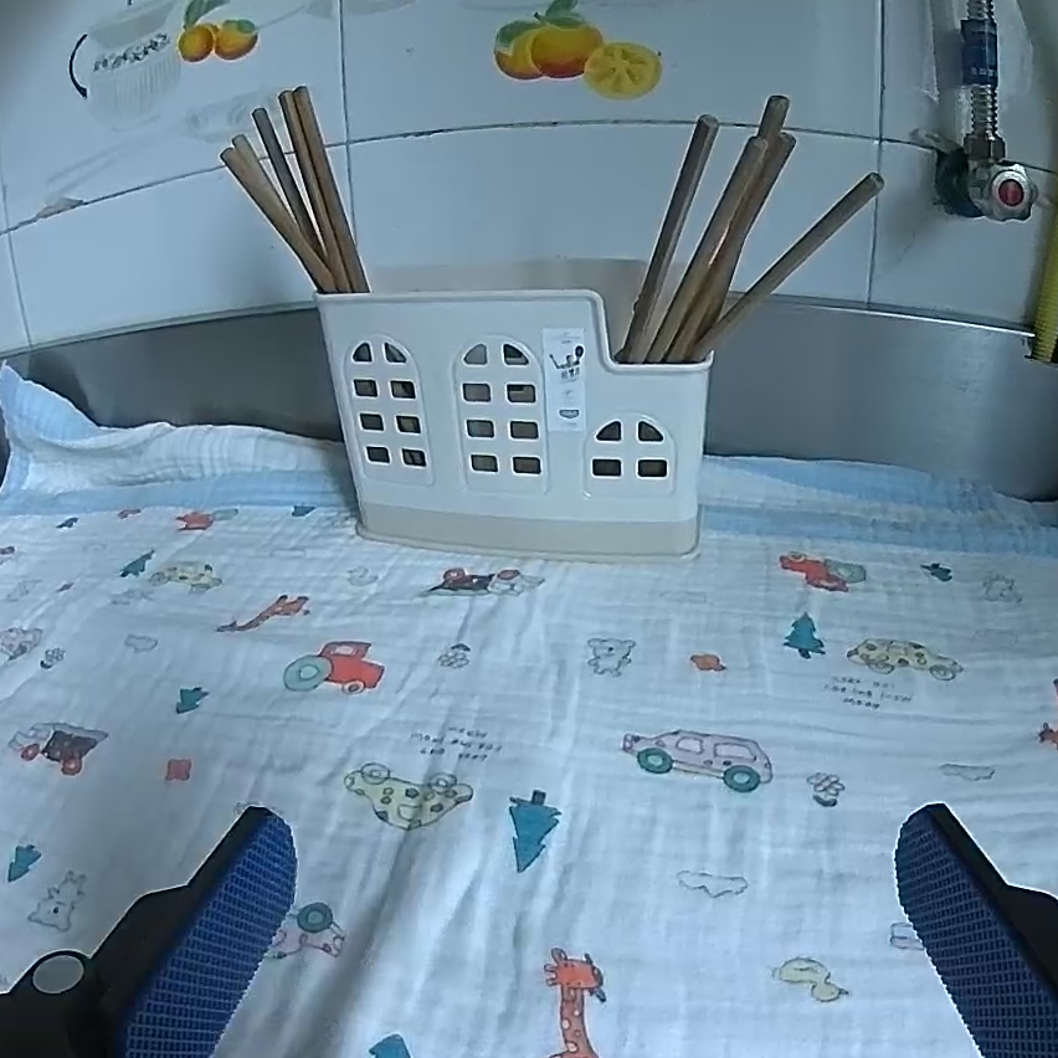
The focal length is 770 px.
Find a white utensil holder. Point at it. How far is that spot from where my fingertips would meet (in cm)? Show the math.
Where the fingertips would meet: at (596, 812), depth ≈ 12.9 cm
White utensil holder: at (499, 431), depth ≈ 36.6 cm
Ahead = object depth - fingertip depth = 36.6 - 12.9 = 23.7 cm
Right of the fingertips ≈ -4.5 cm
Down from the fingertips ≈ -11.9 cm
Straight-line distance = √(ahead² + right² + down²) = √(23.7² + (-4.5)² + (-11.9)²) = 26.9 cm
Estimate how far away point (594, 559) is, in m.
0.40
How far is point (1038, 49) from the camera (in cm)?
31.8
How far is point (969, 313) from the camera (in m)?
0.43
